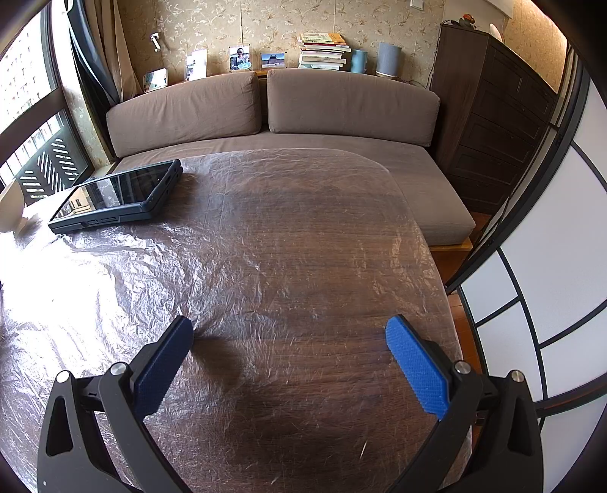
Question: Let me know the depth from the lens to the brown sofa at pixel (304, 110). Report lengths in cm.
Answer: 98.7 centimeters

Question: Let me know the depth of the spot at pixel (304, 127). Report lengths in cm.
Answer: 105.7 centimeters

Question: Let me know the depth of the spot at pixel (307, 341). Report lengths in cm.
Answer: 10.6 centimeters

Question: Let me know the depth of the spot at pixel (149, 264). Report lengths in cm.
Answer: 13.0 centimeters

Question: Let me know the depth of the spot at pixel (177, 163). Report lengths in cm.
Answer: 17.6 centimeters

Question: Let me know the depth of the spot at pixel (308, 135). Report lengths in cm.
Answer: 107.9 centimeters

